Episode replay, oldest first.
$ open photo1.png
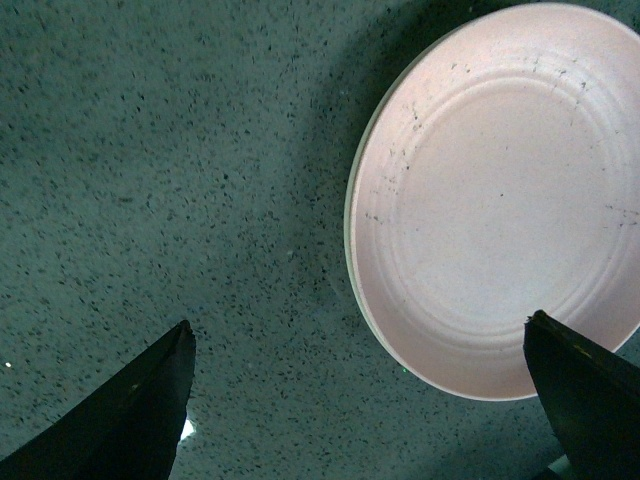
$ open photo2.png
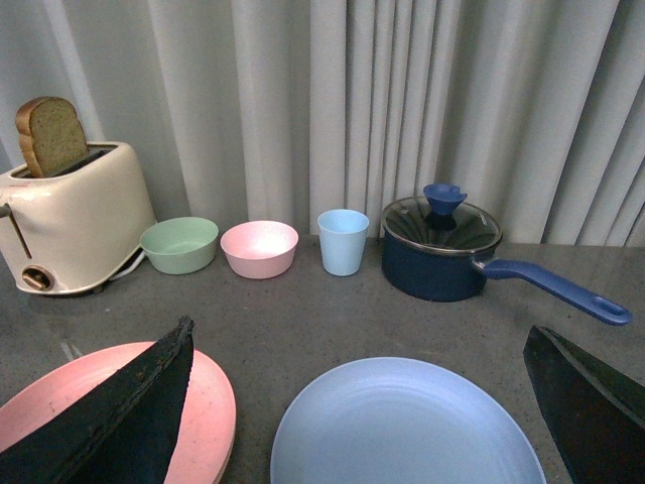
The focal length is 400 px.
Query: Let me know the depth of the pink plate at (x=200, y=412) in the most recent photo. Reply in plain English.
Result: The depth of the pink plate at (x=200, y=412) in the most recent photo is 378 mm.
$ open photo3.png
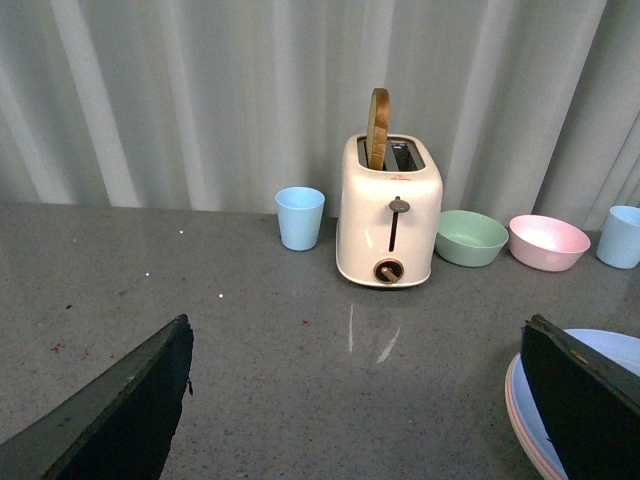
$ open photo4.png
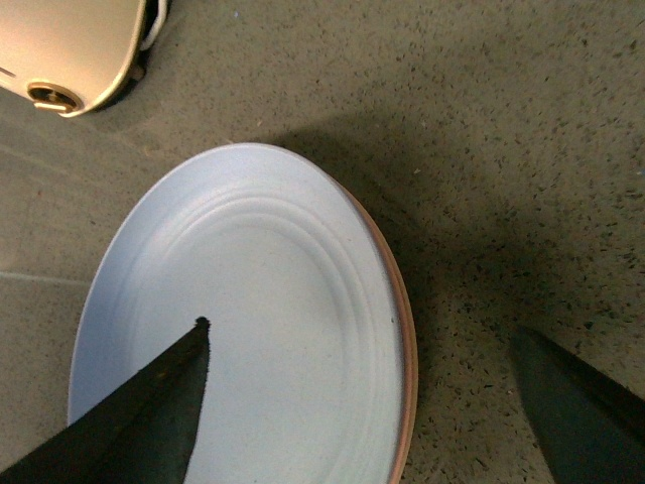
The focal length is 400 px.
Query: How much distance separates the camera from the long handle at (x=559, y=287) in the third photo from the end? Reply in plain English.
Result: The long handle at (x=559, y=287) in the third photo from the end lies at roughly 432 mm from the camera.
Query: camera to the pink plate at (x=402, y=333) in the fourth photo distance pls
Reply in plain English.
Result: The pink plate at (x=402, y=333) in the fourth photo appears at a camera distance of 149 mm.
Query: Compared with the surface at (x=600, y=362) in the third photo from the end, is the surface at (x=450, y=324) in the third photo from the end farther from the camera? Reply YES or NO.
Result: YES.
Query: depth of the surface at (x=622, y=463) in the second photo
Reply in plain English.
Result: The range from the camera to the surface at (x=622, y=463) in the second photo is 73 mm.
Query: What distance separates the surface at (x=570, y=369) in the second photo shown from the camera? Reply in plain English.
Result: The distance from the camera to the surface at (x=570, y=369) in the second photo shown is 84 mm.
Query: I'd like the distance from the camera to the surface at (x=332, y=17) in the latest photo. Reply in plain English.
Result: Looking through the camera, the surface at (x=332, y=17) in the latest photo is about 247 mm away.
